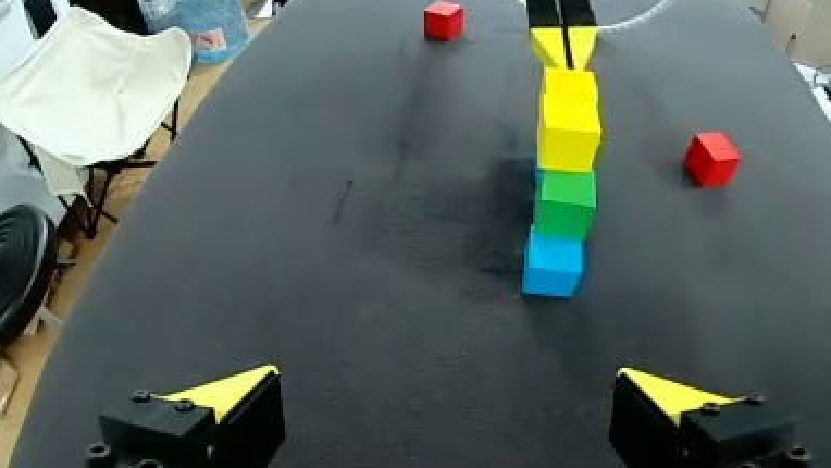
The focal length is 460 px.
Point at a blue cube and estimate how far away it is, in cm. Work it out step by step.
Location: (551, 257)
Opposite edges: (524, 261), (581, 268)
Span in pixels = √((581 − 524)² + (268 − 261)²) = 57 px
Physical span ≈ 3.2 cm
Depth = focal length × physical span ÷ span in pixels = 460 × 3.2 ÷ 57 = 25.8 cm
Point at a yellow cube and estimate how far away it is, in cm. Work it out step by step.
Location: (571, 131)
Opposite edges: (565, 171), (573, 102)
Span in pixels = √((573 − 565)² + (171 − 102)²) = 69 px
Physical span ≈ 3.8 cm
Depth = focal length × physical span ÷ span in pixels = 460 × 3.8 ÷ 69 = 25.3 cm
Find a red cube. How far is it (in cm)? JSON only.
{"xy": [712, 159], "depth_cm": 30.1}
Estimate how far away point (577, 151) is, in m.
0.238
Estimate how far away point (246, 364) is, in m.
0.238
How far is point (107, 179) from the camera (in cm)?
104.8
